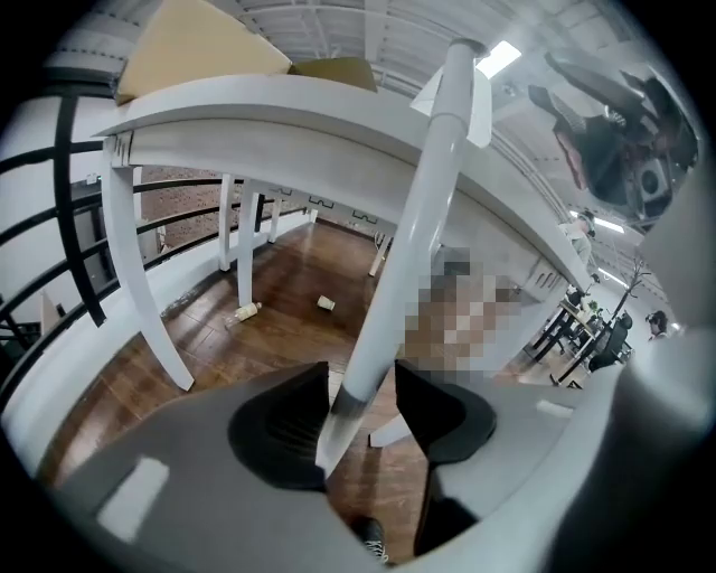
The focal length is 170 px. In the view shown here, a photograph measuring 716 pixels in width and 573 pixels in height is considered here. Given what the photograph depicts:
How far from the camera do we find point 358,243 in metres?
2.641

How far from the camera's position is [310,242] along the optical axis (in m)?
2.003

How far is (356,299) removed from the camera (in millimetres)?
1304

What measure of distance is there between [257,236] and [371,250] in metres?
1.646

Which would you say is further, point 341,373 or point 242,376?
point 341,373

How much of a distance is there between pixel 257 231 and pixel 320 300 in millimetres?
1071

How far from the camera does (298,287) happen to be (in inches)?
46.18

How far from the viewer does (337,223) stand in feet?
10.270

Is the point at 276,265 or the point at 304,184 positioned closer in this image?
the point at 304,184

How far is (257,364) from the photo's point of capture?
61.9 centimetres

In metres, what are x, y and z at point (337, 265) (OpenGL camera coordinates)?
(-0.212, 0.165, -1.689)

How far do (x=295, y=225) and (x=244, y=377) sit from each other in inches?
86.34

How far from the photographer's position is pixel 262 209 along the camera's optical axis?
1.427m

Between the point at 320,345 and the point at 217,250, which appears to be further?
the point at 217,250

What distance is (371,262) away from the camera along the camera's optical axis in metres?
2.126

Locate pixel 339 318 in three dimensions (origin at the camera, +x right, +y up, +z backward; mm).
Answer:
(-119, -231, -1057)

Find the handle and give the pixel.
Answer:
(416, 241)

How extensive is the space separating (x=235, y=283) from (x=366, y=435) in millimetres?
1102
